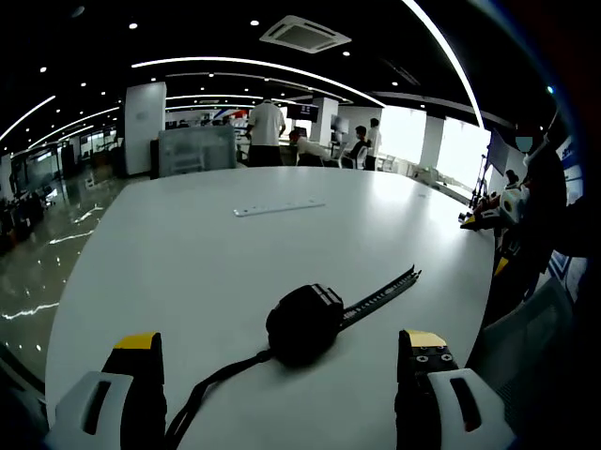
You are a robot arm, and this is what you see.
**What's the z-distance of the surface at (378, 176) from the camera?
[A] 1.2m [B] 1.7m**
[A]

**I'd like the distance from the camera to the surface at (208, 188).
[A] 0.2m [B] 0.7m [C] 0.3m**
[B]

**In terms of distance from the camera, does the surface at (454, 178) exceed the surface at (409, 153)?
[A] No [B] Yes**
[A]

**0.4m: is the surface at (297, 389) farther than that from the camera?
[A] Yes [B] No**
[B]

**Say the depth of the surface at (160, 111).
[A] 3.3m [B] 5.0m**
[A]

**Please give distance of the surface at (208, 188) from the surface at (378, 176).
[A] 0.6m [B] 1.1m**
[B]

